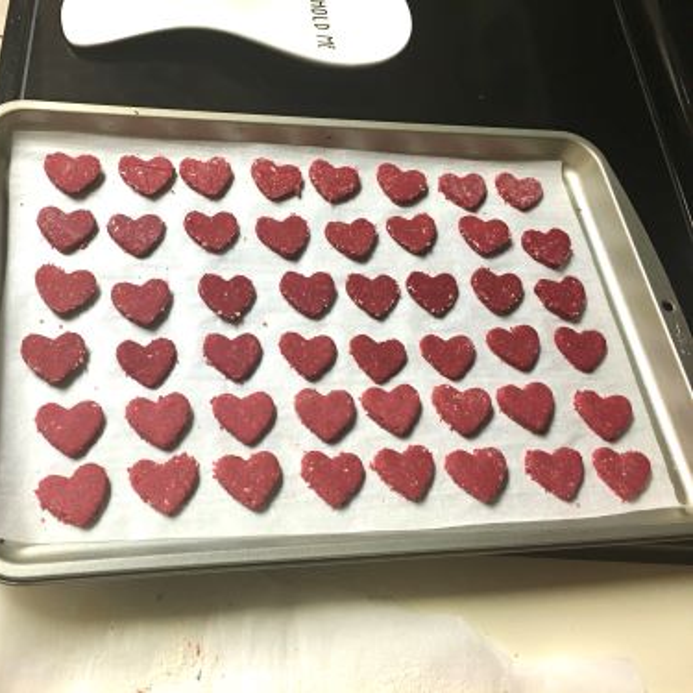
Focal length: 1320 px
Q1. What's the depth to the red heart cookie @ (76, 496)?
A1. The camera is 78.5 centimeters from the red heart cookie @ (76, 496).

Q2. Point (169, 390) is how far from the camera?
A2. 83.6 centimeters.

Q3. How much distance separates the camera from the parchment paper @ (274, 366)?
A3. 85.8 centimeters from the camera.

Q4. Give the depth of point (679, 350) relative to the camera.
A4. Around 87.0 centimeters.

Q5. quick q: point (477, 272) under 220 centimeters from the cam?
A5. yep

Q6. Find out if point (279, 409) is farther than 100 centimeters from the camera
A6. nope

